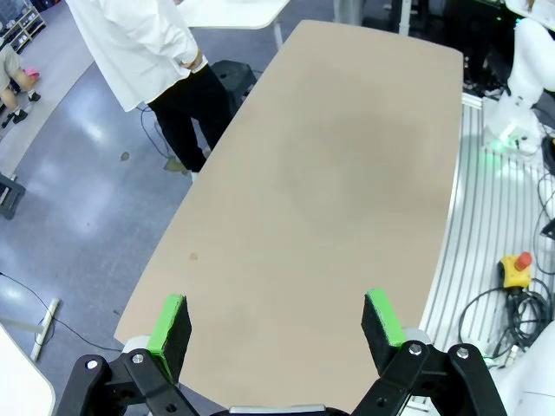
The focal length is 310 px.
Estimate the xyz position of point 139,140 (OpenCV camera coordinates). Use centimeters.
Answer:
(-101.6, -54.8, 215.2)

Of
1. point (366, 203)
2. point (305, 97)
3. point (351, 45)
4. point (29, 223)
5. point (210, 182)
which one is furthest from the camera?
point (29, 223)

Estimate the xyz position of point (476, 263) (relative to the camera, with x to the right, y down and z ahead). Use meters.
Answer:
(0.524, 0.127, 0.700)

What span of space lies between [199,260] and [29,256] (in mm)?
2169

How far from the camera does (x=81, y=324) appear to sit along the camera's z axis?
1613 mm

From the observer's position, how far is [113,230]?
1860 millimetres

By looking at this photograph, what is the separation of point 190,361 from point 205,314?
10.7 cm

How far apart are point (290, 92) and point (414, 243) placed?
53.8cm

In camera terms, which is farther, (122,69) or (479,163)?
(122,69)

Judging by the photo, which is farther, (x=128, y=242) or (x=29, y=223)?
(x=29, y=223)

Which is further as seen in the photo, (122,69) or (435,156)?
(122,69)

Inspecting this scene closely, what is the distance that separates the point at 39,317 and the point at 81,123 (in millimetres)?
1756

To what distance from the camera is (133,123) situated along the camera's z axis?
7.418 ft

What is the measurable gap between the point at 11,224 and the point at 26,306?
887mm

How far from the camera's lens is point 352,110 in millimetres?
792

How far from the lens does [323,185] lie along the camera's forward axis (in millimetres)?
708

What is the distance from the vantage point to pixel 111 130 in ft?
7.514

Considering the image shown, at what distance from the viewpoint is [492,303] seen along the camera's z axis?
25.36 inches

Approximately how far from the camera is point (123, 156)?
2119 mm

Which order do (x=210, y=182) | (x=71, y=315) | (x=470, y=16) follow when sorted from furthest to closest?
(x=71, y=315)
(x=470, y=16)
(x=210, y=182)

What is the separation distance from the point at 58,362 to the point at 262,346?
1.803 metres

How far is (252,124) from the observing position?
826 millimetres

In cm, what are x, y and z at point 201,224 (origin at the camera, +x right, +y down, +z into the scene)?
(-17.2, 2.4, 71.8)
